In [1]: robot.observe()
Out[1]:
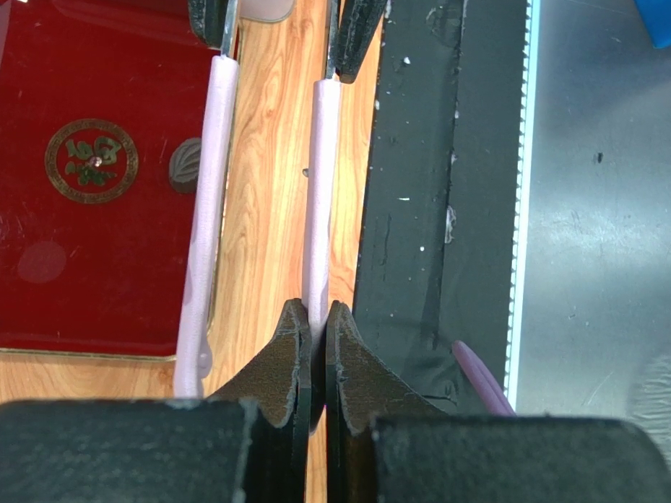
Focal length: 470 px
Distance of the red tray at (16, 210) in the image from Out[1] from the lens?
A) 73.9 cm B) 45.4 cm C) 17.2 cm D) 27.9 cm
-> D
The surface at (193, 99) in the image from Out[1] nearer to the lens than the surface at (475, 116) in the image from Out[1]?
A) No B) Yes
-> B
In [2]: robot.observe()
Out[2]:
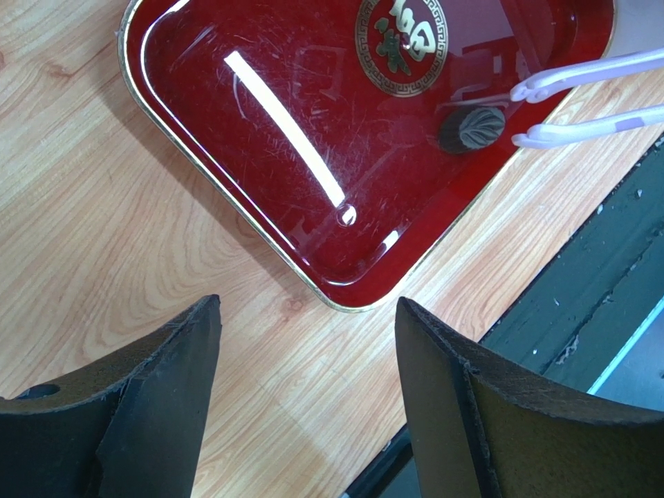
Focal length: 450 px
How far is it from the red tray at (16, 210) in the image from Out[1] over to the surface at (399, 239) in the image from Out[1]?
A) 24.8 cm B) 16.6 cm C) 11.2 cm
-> A
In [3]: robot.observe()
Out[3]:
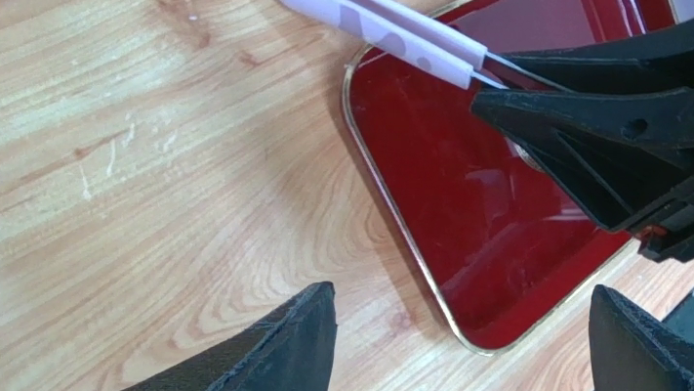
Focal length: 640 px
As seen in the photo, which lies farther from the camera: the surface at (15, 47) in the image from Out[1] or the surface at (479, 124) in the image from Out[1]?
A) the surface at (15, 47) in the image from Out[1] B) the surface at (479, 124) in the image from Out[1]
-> B
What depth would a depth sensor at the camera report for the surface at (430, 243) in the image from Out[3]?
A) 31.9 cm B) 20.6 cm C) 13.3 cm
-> A
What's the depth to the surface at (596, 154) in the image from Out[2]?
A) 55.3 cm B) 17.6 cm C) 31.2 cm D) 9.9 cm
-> C
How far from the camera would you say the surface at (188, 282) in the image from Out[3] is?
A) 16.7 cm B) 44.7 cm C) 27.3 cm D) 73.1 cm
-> C
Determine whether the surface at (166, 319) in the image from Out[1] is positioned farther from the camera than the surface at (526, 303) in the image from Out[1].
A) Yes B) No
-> B
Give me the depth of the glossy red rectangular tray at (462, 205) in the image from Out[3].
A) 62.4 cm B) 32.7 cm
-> B
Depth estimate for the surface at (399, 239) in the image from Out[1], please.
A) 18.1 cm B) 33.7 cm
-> B
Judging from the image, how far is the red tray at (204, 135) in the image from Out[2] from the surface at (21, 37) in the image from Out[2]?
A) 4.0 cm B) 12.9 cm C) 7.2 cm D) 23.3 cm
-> C
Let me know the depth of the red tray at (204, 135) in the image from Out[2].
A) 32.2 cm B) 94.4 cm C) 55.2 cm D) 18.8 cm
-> D
